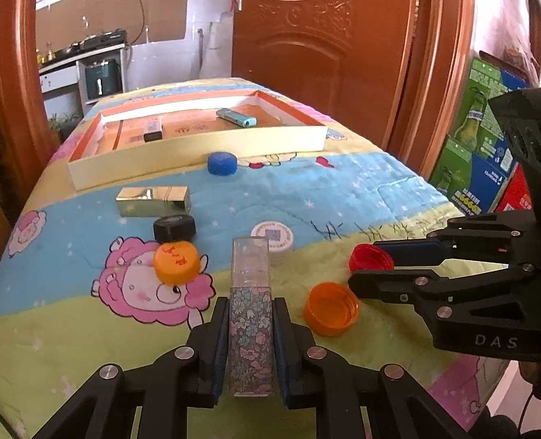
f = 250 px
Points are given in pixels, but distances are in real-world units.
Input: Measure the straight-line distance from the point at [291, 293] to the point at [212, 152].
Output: About 175 millimeters
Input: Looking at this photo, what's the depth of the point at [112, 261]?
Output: About 146 millimeters
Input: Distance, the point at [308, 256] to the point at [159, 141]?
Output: About 175 millimeters
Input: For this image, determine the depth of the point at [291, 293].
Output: About 147 millimeters
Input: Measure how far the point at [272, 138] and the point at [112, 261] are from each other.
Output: About 207 millimeters
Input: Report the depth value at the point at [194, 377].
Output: About 67 millimeters
